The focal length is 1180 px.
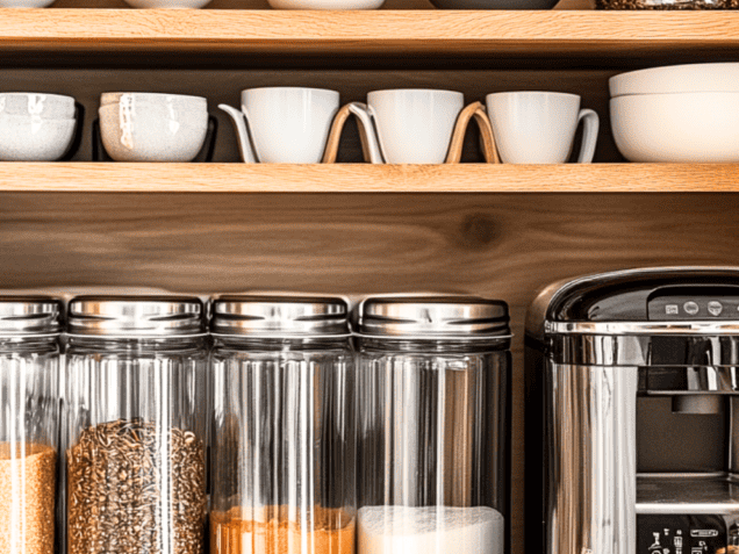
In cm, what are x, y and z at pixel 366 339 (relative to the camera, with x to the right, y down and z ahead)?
(0, 7, 125)

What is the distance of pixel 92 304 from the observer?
4.02ft

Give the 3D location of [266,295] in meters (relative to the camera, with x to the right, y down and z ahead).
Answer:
(-0.11, 0.02, 1.25)

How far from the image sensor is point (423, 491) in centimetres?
124

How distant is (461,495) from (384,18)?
50 centimetres

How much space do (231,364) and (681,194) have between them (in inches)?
24.5

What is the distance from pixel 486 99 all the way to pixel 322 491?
447 mm

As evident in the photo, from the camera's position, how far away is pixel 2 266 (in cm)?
149

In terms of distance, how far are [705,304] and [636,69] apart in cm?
41

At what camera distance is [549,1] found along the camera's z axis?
1250 millimetres

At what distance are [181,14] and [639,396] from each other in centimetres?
61

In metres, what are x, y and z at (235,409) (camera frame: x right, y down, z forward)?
(-0.14, 0.14, 1.24)

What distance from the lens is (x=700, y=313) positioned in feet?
3.85

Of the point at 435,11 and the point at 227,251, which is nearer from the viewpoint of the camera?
the point at 435,11

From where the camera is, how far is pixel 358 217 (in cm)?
149

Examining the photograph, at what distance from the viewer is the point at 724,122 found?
1.21 meters

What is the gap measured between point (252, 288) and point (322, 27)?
0.42 m

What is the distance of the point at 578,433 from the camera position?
3.87 feet

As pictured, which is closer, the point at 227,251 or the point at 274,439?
the point at 274,439

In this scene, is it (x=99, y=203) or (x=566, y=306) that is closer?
(x=566, y=306)

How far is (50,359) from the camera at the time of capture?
4.17 feet
